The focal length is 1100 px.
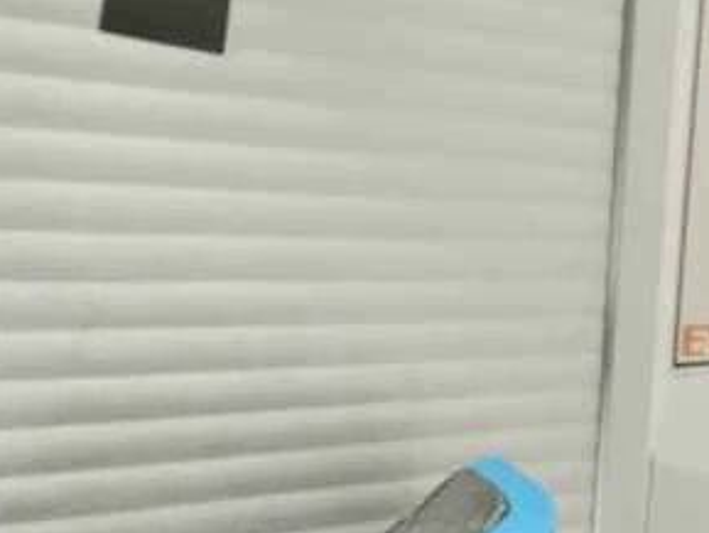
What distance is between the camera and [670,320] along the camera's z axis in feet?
0.614

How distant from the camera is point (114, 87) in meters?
0.143

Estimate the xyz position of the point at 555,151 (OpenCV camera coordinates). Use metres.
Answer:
(0.031, -0.018, 0.174)

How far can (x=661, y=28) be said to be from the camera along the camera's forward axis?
0.590ft

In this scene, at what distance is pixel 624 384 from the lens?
18.2 cm

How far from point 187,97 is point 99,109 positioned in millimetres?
11

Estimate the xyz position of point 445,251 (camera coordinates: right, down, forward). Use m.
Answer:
(0.013, -0.002, 0.165)

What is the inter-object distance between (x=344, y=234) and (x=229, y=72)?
26mm

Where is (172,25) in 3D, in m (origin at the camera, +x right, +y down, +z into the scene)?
(-0.022, -0.029, 0.146)

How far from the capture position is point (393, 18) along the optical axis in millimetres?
160

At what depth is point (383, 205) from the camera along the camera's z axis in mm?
160

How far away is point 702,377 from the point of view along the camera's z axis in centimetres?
19.1

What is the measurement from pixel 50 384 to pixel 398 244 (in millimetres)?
54

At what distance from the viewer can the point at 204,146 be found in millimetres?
148

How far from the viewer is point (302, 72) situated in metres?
0.154

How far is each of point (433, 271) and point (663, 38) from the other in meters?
0.056

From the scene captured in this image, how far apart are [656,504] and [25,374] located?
0.366 ft
